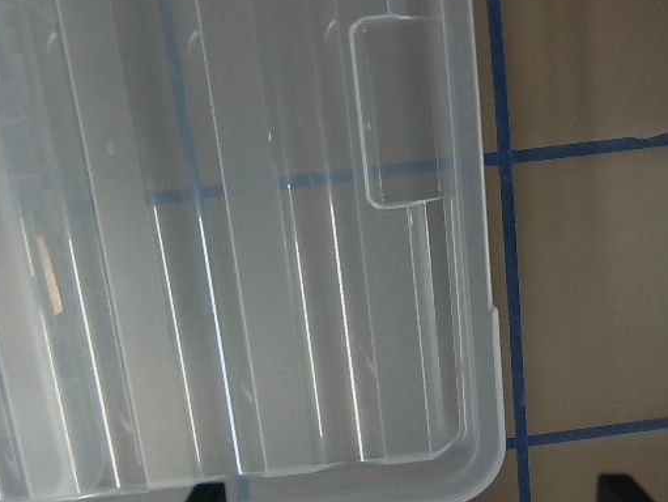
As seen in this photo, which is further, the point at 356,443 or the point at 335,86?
the point at 356,443

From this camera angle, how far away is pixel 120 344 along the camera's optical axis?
0.479 m

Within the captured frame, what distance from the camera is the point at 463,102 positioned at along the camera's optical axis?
281mm

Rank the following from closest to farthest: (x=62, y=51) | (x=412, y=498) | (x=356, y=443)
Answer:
(x=412, y=498) → (x=62, y=51) → (x=356, y=443)

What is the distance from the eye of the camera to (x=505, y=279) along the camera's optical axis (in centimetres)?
47.8

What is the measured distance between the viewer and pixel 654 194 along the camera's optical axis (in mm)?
469

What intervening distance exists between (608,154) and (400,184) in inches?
6.42

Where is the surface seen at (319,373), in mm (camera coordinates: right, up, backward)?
(-12, -99, -490)

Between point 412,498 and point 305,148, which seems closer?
point 412,498

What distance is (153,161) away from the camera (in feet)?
1.514

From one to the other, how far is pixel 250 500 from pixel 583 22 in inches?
15.83

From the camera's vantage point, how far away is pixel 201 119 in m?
0.458

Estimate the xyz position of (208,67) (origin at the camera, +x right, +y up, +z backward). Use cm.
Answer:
(-9.1, 13.3, -45.3)

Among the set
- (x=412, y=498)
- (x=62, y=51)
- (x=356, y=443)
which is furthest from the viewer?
(x=356, y=443)

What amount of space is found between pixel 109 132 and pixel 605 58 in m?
0.374

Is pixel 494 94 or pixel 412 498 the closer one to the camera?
pixel 412 498

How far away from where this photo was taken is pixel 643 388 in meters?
0.493

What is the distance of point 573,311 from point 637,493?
1.239 feet

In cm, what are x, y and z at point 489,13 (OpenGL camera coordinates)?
(11.4, 17.4, -44.9)

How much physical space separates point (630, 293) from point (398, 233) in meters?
0.197

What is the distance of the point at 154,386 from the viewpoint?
19.16 inches

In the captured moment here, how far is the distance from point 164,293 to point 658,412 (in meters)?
0.419

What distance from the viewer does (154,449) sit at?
0.495m
